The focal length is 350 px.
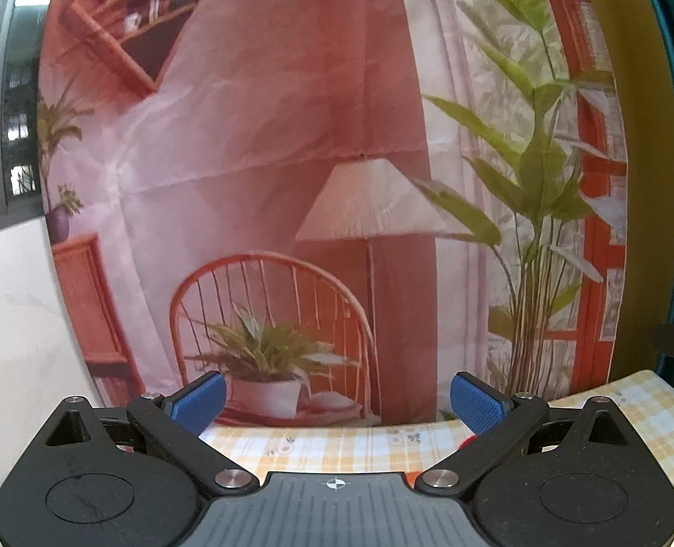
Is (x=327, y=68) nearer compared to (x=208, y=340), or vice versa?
(x=327, y=68)

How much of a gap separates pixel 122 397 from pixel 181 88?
0.682 m

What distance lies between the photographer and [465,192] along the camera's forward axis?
0.501m

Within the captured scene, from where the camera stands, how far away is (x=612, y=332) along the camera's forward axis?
523 mm

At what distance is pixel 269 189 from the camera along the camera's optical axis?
533 mm

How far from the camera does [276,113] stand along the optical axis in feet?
1.644

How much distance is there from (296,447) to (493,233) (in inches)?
18.06

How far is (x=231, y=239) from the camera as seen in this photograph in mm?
562

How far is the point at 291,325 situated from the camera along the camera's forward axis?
591 millimetres

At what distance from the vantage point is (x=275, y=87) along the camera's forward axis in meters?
0.491

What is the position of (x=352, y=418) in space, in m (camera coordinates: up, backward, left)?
(-0.273, -0.632, -0.029)

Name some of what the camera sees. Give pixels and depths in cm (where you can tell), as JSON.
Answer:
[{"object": "orange plate", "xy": [411, 478]}, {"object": "white wall", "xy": [10, 327]}, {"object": "red bowl", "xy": [467, 442]}, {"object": "checked tablecloth", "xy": [344, 444], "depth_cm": 51.7}, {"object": "printed fabric backdrop", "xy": [297, 186], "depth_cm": 52.7}]

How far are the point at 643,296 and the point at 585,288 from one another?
0.608 ft

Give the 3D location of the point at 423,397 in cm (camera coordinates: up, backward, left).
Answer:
(-22.3, -60.3, -15.6)

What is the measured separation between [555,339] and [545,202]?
0.243 metres

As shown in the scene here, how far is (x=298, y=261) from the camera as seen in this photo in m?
0.559
